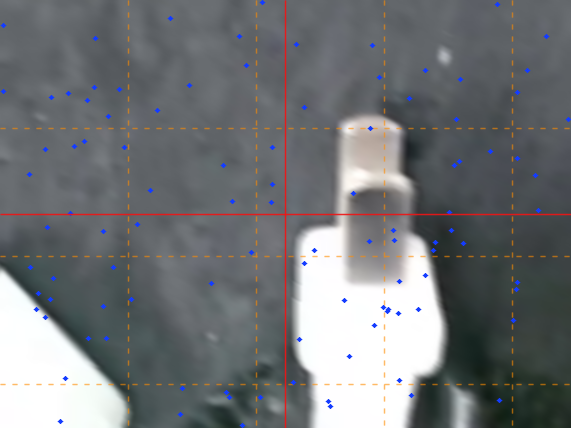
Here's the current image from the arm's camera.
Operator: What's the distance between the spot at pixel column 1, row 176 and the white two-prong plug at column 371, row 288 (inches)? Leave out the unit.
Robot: 1.8
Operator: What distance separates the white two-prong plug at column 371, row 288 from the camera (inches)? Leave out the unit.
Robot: 4.0
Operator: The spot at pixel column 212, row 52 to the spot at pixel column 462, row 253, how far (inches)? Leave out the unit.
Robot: 1.4
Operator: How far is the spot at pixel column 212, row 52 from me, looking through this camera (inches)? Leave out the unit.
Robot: 4.0
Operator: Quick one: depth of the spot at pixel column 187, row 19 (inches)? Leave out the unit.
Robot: 4.0
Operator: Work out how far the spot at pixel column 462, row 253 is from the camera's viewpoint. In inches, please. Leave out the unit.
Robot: 4.2
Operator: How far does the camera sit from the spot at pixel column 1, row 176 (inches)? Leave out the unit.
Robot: 4.4
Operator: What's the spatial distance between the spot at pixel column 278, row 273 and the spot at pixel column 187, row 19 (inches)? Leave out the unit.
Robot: 1.2
